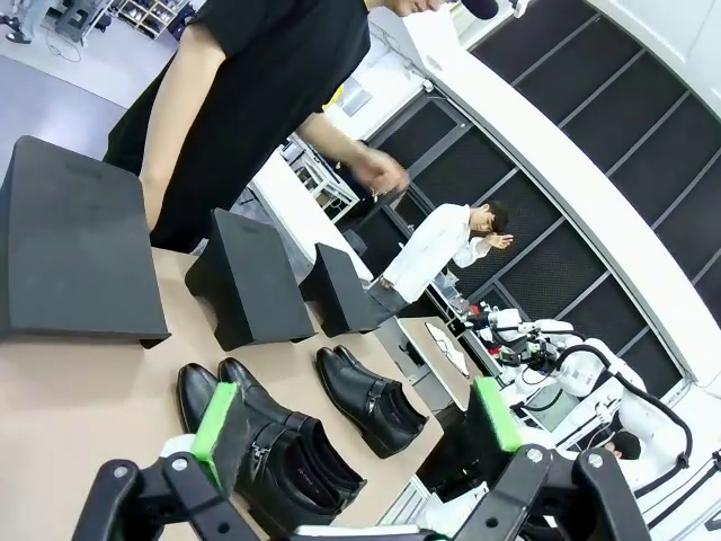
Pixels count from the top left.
Is it the surface at (367, 229) or the surface at (319, 58) that's farther from the camera? The surface at (367, 229), by depth.
Give the 3D distance separating the surface at (319, 58) and the surface at (219, 329). It comes to 0.52 m.
Range to the surface at (51, 113)? The surface at (51, 113) sits about 1.74 m away.
